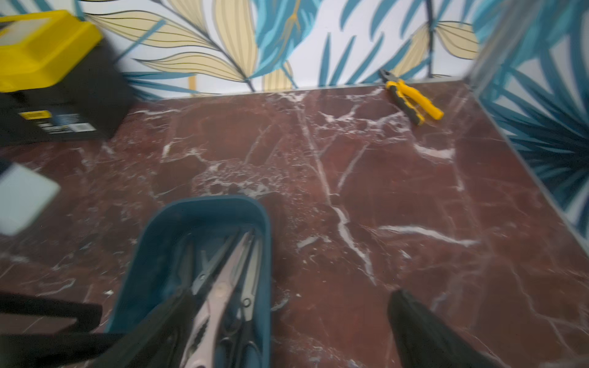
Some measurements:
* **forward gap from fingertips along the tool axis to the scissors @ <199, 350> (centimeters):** 5.6
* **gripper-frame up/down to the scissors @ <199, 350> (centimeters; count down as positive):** 15.5
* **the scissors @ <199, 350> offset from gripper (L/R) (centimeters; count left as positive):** 9.5
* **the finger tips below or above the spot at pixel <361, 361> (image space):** above
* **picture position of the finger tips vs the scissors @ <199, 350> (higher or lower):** higher
